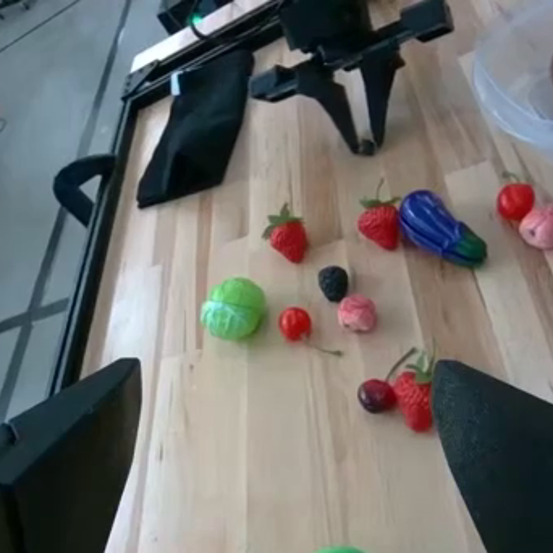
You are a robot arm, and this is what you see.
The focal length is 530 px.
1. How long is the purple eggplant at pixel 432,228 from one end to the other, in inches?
2.7 in
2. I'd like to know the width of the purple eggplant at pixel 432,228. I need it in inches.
1.1 in
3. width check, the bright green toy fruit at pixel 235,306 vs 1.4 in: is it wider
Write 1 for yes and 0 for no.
1
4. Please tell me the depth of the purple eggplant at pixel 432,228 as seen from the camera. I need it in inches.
14.3 in
